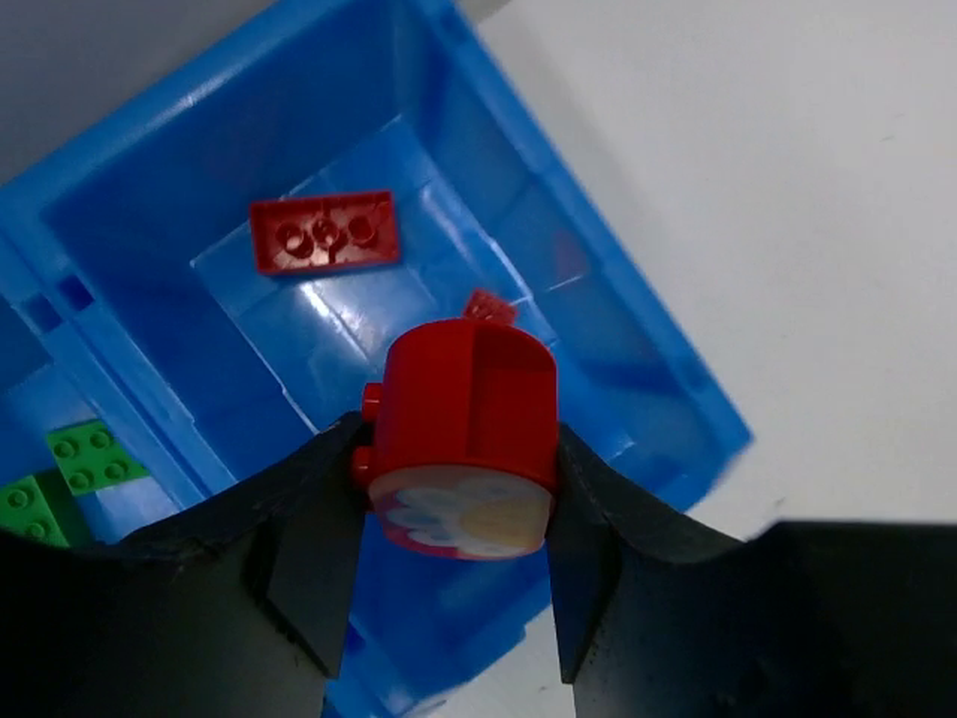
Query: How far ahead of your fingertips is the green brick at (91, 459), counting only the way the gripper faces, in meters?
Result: The green brick at (91, 459) is 0.052 m ahead.
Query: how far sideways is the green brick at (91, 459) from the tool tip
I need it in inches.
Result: Looks like 6.8 in to the left.
